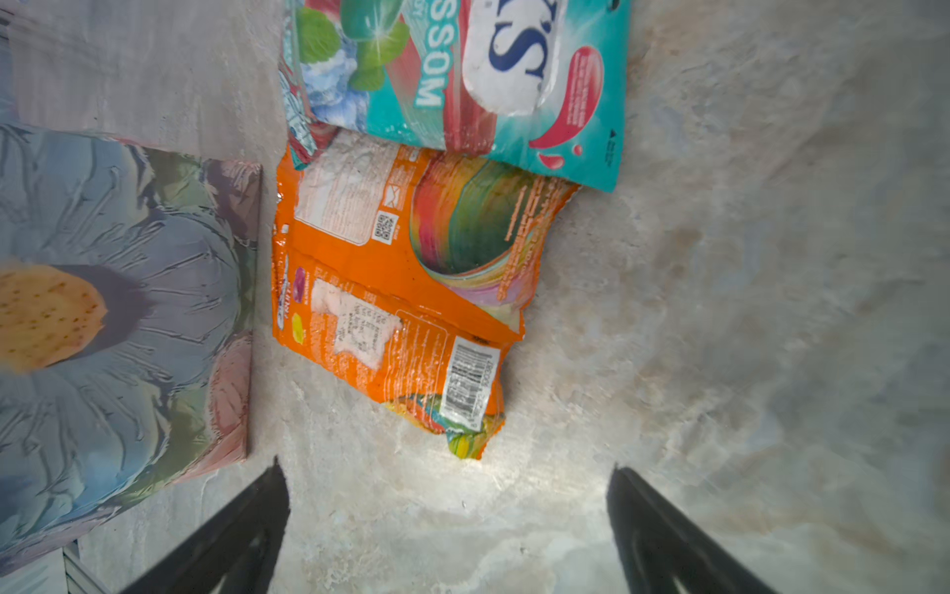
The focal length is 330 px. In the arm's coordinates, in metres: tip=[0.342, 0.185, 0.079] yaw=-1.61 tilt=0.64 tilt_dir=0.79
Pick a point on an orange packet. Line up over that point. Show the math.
Orange packet: at (392, 308)
Where the gripper would land: (500, 425)
Offset right in the picture ≈ -0.043 m
Offset up in the picture ≈ 0.044 m
Picture right, in the arm's axes = (cos(yaw), sin(yaw)) = (cos(-1.61), sin(-1.61)) = (-0.039, -0.999)
Picture up, in the arm's axes = (-sin(yaw), cos(yaw)) = (0.999, -0.039)
Move = offset right × picture right + offset up × picture up = -0.043 × (-0.039, -0.999) + 0.044 × (0.999, -0.039) = (0.046, 0.041) m
Goal = tip + move = (0.342, 0.185) + (0.046, 0.041) = (0.388, 0.226) m
Distance to move = √(0.046² + 0.041²) = 0.062 m
Already lined up (within 0.02 m)? 0.062 ≥ 0.02, so no
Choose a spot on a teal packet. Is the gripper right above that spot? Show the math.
Teal packet: at (463, 77)
Where the gripper would land: (500, 425)
Offset right in the picture ≈ -0.006 m
Offset up in the picture ≈ 0.119 m
Picture right, in the arm's axes = (cos(yaw), sin(yaw)) = (cos(-1.61), sin(-1.61)) = (-0.039, -0.999)
Picture up, in the arm's axes = (-sin(yaw), cos(yaw)) = (0.999, -0.039)
Move = offset right × picture right + offset up × picture up = -0.006 × (-0.039, -0.999) + 0.119 × (0.999, -0.039) = (0.119, 0.001) m
Goal = tip + move = (0.342, 0.185) + (0.119, 0.001) = (0.461, 0.186) m
Distance to move = √(0.119² + 0.001²) = 0.119 m
Lined up (within 0.02 m)? 0.119 ≥ 0.02, so no
